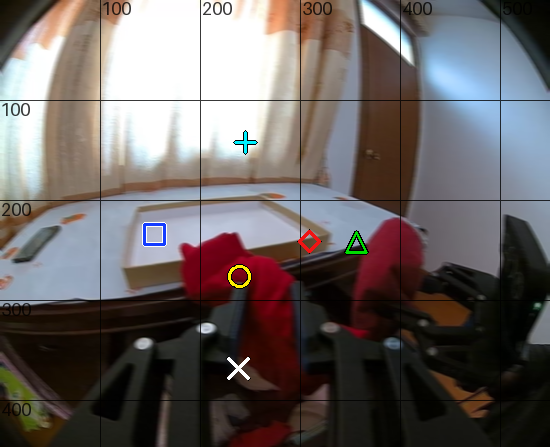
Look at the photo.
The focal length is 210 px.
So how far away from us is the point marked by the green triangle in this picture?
Approximately 14.1 inches.
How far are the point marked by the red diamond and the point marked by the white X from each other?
Approximately 8.2 inches.
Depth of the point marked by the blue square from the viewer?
Approximately 13.2 inches.
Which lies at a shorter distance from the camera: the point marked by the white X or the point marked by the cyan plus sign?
The point marked by the white X.
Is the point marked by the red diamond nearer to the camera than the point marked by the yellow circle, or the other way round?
The point marked by the yellow circle.
